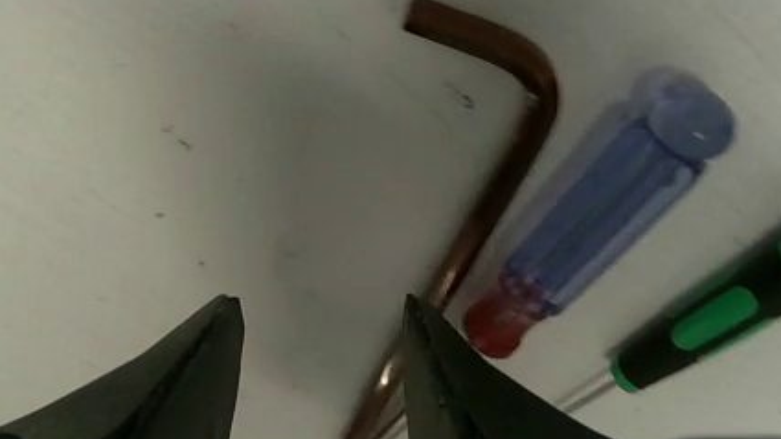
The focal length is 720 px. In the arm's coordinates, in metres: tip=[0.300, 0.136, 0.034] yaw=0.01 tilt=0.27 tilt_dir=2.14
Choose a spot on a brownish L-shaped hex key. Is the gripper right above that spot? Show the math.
Brownish L-shaped hex key: at (504, 177)
Going straight down, the gripper lands at: (339, 240)
Gap right in the picture ≈ 0.035 m
Gap up in the picture ≈ 0.024 m
Picture right, in the arm's axes = (cos(yaw), sin(yaw)) = (cos(0.01), sin(0.01)) = (1.000, 0.010)
Picture up, in the arm's axes = (-sin(yaw), cos(yaw)) = (-0.010, 1.000)
Move = gap right * picture right + gap up * picture up = 0.035 * (1.000, 0.010) + 0.024 * (-0.010, 1.000) = (0.035, 0.024) m
New position = tip + move = (0.300, 0.136) + (0.035, 0.024) = (0.335, 0.160) m
Length of the move = sqrt(0.035^2 + 0.024^2) = 0.042 m
Lined up (within 0.02 m)? 0.042 >= 0.02, so no
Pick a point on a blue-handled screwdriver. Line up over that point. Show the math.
Blue-handled screwdriver: at (607, 193)
Going straight down, the gripper lands at: (339, 240)
Gap right in the picture ≈ 0.054 m
Gap up in the picture ≈ 0.024 m
Picture right, in the arm's axes = (cos(yaw), sin(yaw)) = (cos(0.01), sin(0.01)) = (1.000, 0.010)
Picture up, in the arm's axes = (-sin(yaw), cos(yaw)) = (-0.010, 1.000)
Move = gap right * picture right + gap up * picture up = 0.054 * (1.000, 0.010) + 0.024 * (-0.010, 1.000) = (0.054, 0.025) m
New position = tip + move = (0.300, 0.136) + (0.054, 0.025) = (0.354, 0.161) m
Length of the move = sqrt(0.054^2 + 0.025^2) = 0.060 m
Lined up to begin with (within 0.02 m)? 0.060 >= 0.02, so no
